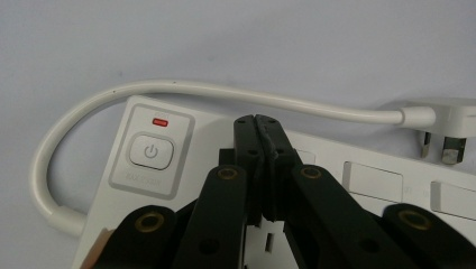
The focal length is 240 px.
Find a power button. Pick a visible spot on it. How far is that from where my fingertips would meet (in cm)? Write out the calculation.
Where the fingertips would meet: pixel (260, 148), depth ≈ 11.2 cm
Power button: pixel (150, 148), depth ≈ 10.6 cm
Forward = object depth - fingertip depth = 10.6 - 11.2 = -0.6 cm
Right of the fingertips ≈ -4.8 cm
Down from the fingertips ≈ 0.0 cm
Straight-line distance = √(forward² + right² + down²) = √((-0.6)² + (-4.8)² + 0.0²) = 4.8 cm
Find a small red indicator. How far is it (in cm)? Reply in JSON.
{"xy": [157, 121], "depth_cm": 10.9}
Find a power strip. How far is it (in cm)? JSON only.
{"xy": [153, 176], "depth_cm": 10.4}
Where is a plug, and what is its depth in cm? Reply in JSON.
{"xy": [454, 126], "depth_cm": 11.6}
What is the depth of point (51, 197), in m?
0.12
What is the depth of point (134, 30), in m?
0.15
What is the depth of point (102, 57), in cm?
14.2
